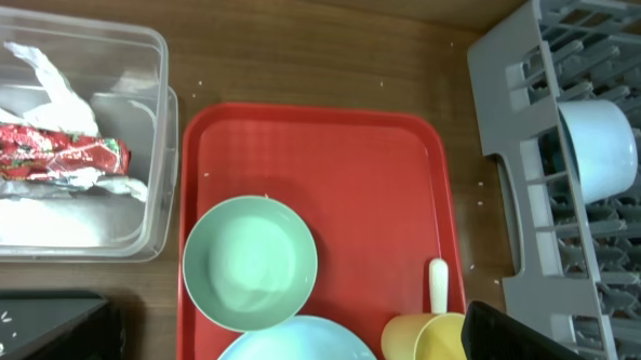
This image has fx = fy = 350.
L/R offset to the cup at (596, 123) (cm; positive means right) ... +29.0
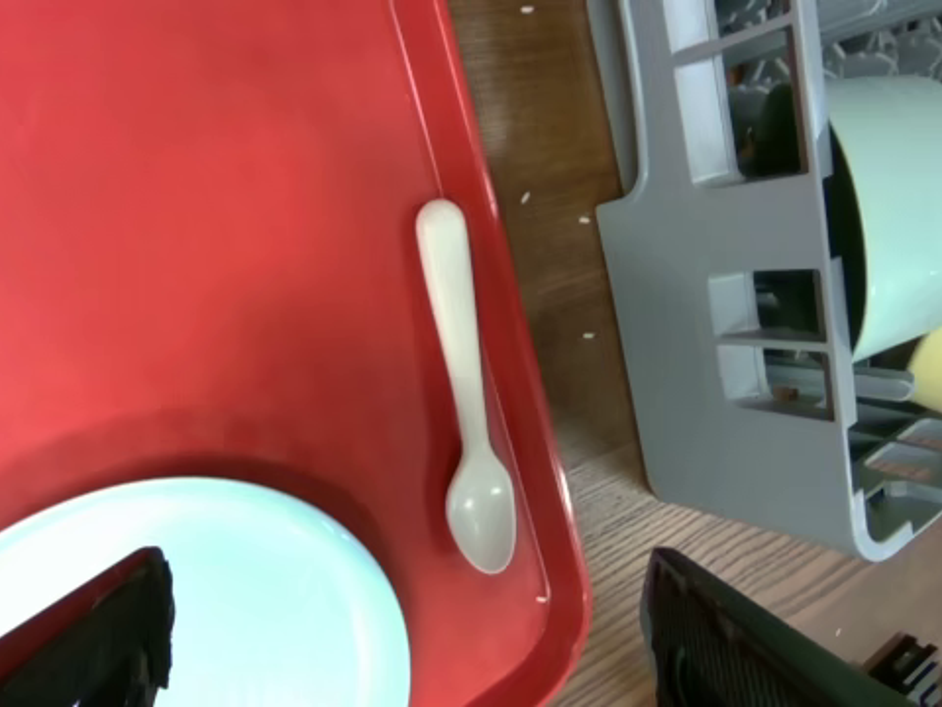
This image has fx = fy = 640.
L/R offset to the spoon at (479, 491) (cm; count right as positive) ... +2.9
